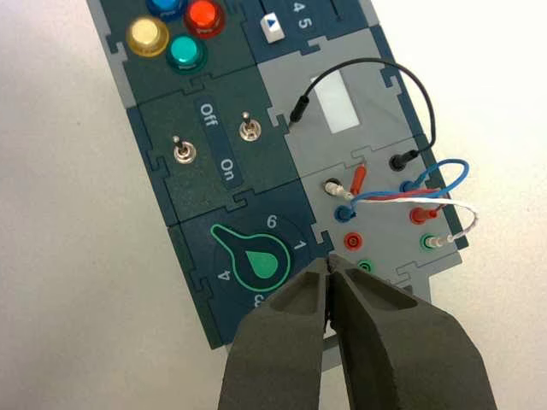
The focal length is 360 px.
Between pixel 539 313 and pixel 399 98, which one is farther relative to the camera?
pixel 539 313

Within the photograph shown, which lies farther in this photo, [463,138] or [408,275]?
[463,138]

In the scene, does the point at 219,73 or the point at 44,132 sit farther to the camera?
the point at 44,132

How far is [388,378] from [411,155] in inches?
8.48

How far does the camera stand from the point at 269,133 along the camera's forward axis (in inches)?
11.39

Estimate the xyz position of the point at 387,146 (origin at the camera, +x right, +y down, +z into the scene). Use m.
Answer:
(0.092, -0.047, 0.286)

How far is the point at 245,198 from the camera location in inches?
11.25

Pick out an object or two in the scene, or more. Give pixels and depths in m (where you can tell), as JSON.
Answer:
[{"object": "orange-red button", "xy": [204, 14]}, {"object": "teal button", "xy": [185, 51], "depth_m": 0.287}, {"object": "green knob", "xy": [257, 264], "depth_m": 0.261}]

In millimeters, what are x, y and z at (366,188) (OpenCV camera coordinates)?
(74, -13, 283)

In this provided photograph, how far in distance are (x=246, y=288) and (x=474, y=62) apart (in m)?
0.340

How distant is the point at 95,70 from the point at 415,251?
35.9cm

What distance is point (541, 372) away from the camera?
350mm

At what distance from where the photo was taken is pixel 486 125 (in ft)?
1.221

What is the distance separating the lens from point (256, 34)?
29.6cm

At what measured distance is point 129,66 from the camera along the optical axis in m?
0.296

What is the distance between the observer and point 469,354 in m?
0.068

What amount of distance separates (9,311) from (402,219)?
14.87 inches

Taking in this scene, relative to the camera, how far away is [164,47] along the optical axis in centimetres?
29.5
